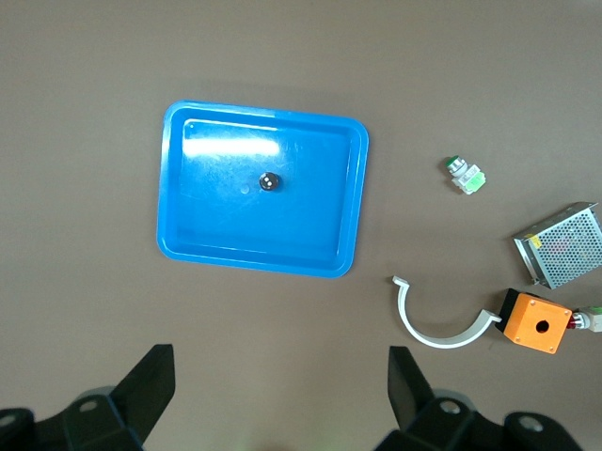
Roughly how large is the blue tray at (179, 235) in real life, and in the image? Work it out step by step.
Real size ≈ 33.5 cm
Edge pixels: (160, 177), (361, 200)
Size in the image = √((361 − 160)² + (200 − 177)²) = 202 px
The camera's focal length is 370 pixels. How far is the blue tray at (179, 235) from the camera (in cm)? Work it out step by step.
Distance = focal length × real size / size in the image = 370 × 33.5 / 202 = 61.4 cm
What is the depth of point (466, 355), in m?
0.66
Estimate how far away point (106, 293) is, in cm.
65.9
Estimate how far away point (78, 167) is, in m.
0.63
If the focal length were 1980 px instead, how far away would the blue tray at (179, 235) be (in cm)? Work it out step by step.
Distance = focal length × real size / size in the image = 1980 × 33.5 / 202 = 328.4 cm
